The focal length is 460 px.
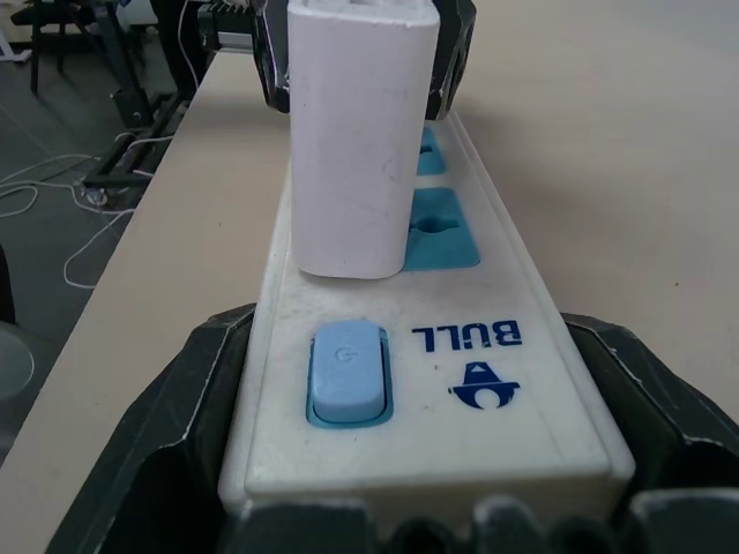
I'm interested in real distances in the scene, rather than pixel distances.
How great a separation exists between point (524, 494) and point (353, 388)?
0.027 metres

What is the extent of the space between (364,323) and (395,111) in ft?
0.115

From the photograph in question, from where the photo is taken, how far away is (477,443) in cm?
6.4

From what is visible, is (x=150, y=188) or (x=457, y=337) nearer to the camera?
(x=457, y=337)

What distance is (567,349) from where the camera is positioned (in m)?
0.074

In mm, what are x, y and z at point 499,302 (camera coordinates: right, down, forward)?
(25, 5, 83)

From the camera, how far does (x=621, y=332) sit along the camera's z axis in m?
0.078

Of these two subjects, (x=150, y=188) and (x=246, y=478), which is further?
(x=150, y=188)

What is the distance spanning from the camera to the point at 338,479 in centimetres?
6.0

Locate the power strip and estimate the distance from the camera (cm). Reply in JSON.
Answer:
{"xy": [397, 336], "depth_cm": 7.8}

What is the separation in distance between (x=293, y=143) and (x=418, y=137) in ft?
0.071

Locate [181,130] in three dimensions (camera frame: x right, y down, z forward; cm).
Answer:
(-11.1, -8.9, 27.8)

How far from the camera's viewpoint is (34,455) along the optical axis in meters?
0.118

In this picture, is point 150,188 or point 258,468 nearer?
point 258,468

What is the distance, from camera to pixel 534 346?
0.075m

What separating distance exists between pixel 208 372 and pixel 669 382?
68mm

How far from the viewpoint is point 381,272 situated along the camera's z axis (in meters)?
0.089

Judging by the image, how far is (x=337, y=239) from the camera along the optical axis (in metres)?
0.085
